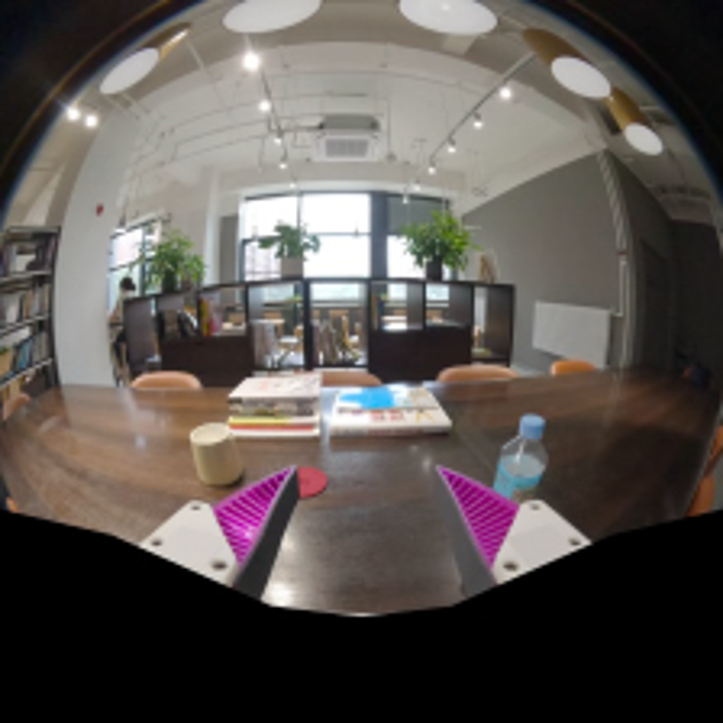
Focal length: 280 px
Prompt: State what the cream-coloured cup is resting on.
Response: The cup is on the dark wooden table.

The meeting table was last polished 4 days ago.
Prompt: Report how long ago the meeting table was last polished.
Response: 4 days ago

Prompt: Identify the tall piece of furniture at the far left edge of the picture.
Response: a bookshelf filled with books

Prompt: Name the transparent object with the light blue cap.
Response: a plastic water bottle

Prompt: Which of these two is further from the camera: the small pale cup seen at (x=214, y=453), the dark wooden table seen at (x=363, y=479)?
Response: the dark wooden table

